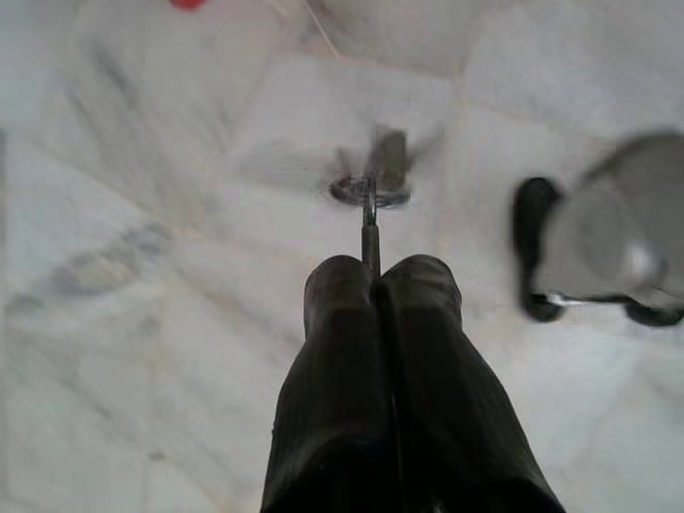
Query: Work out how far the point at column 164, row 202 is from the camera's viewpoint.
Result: 27 in
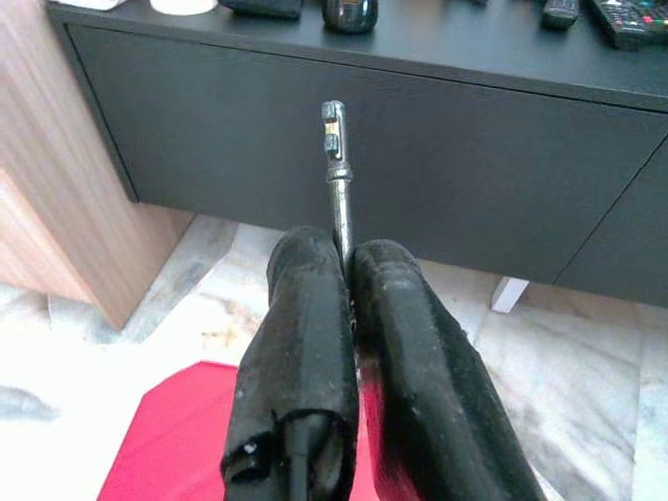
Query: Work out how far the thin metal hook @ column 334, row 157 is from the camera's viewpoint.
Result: 4 in
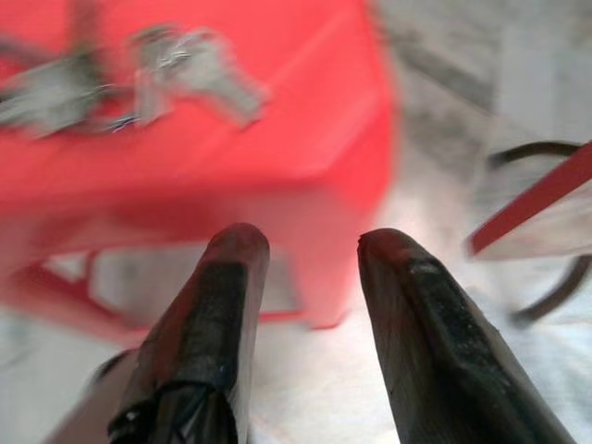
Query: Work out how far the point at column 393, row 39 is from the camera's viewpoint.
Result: 31 in
